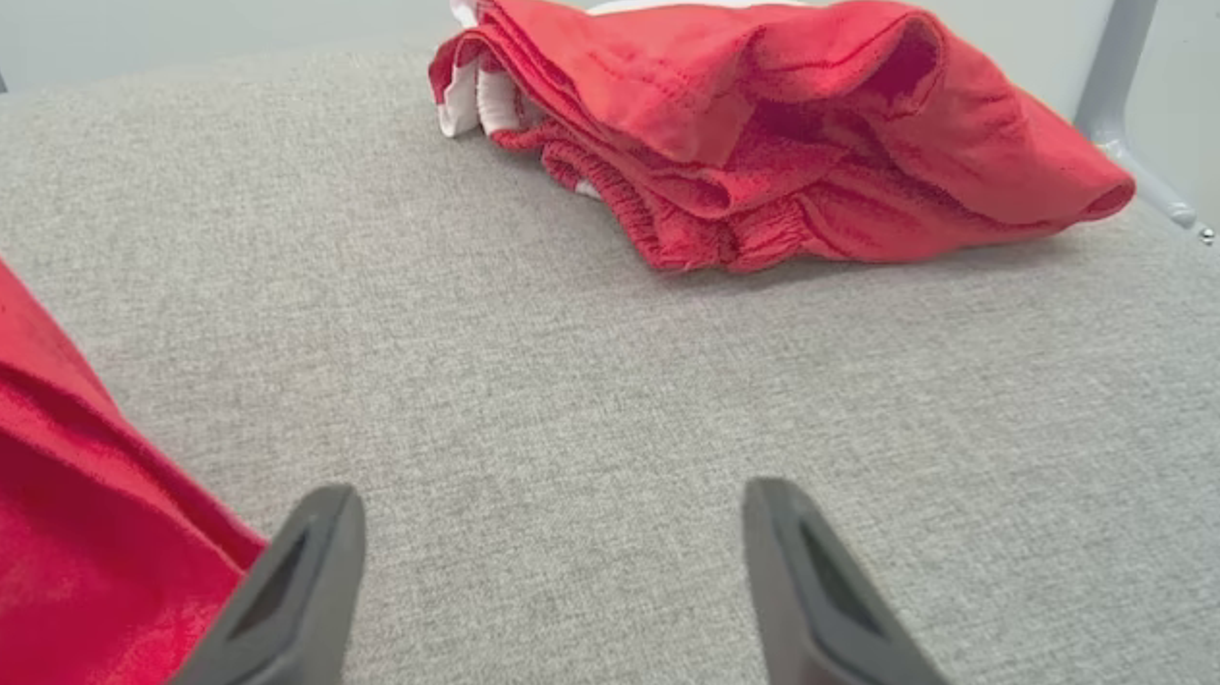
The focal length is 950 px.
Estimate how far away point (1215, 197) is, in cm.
132.5
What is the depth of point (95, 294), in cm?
25.7
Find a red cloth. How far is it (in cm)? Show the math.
Pixel: (780, 132)
Edge pixels: (779, 262), (784, 7)
Size in the image = sqrt((784 - 779)**2 + (262 - 7)**2) = 255 px
Real size ~ 6.2 cm
Distance = focal length * real size / size in the image = 950 * 6.2 / 255 = 23.1 cm
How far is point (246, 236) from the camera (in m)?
0.278
